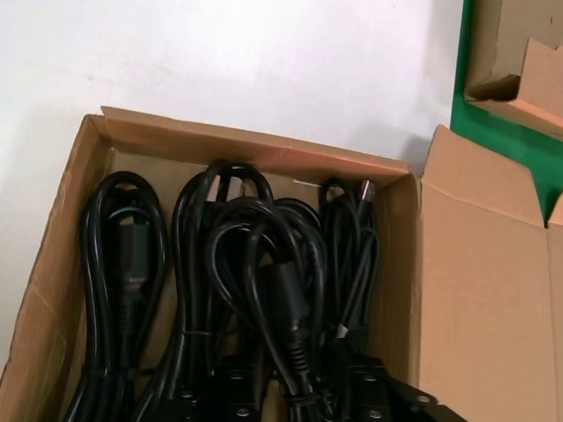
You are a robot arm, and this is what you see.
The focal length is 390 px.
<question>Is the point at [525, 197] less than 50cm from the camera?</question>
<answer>yes</answer>
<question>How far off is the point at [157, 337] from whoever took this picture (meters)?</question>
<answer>0.223m</answer>
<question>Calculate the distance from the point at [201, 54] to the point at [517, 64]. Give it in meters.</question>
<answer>0.228m</answer>
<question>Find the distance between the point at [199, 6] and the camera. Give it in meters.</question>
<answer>0.268m</answer>
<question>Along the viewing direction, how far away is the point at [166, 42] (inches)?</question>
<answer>10.1in</answer>
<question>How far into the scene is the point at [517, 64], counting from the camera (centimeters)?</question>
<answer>27.9cm</answer>
